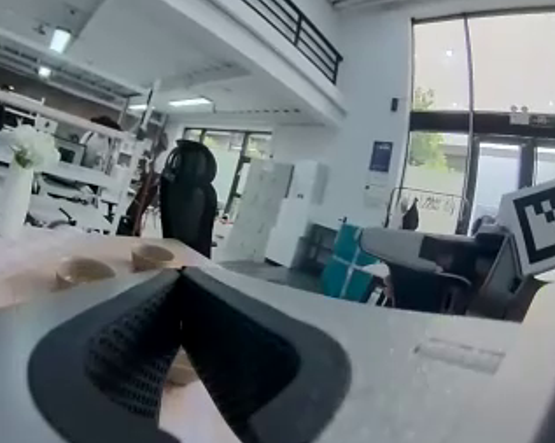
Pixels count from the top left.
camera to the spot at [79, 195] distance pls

2.08 meters

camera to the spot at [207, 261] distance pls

0.86 meters

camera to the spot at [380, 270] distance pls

1.72 meters

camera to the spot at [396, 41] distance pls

3.94 meters

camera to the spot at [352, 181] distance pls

4.30 meters

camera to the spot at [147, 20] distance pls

2.09 meters

